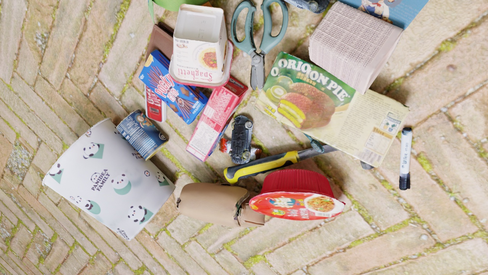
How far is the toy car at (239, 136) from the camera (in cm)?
76.0
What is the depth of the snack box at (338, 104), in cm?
61.8
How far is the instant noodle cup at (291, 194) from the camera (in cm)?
72.7
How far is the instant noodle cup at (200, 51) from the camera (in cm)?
63.6
